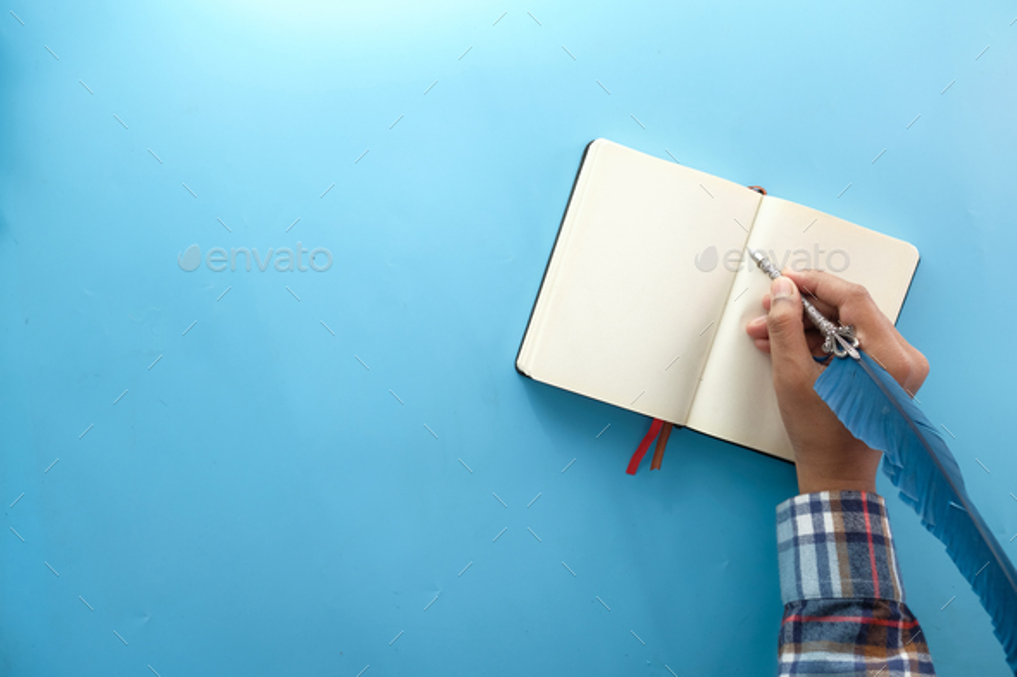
Input: Is the camera more than 30 centimeters away from the open notebook located at [685, 291]?
Output: Yes.
Input: Depth estimate for the blue checkered sleeve cuff located at [836, 548], please.
Output: 49.5 centimeters.
Input: Distance, the blue checkered sleeve cuff located at [836, 548] to the open notebook located at [685, 291]?
Output: 20.5 centimeters.
Input: If you stretched a string from pixel [299, 343] straight to pixel [455, 416], how long would it be?
Output: 13.3 centimeters.
Input: depth of pixel [392, 214]
Output: 56.8 centimeters.
